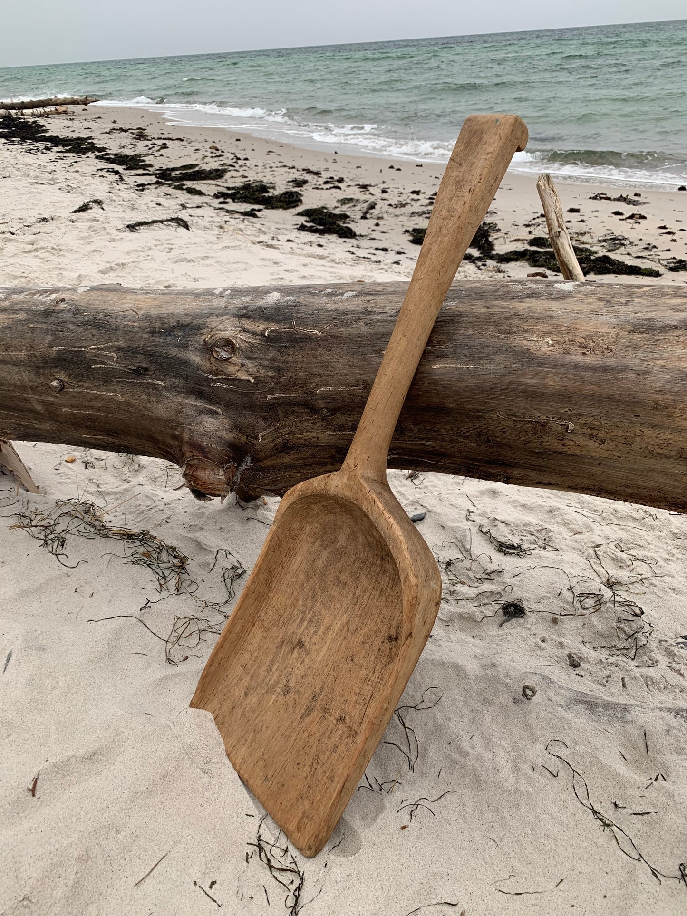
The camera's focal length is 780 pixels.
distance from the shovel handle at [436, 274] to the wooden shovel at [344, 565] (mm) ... 396
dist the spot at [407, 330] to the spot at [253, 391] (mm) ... 244
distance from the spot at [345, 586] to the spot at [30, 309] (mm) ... 675
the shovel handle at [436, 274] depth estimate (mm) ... 991
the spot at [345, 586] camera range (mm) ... 1021
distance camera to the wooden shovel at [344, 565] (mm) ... 1029
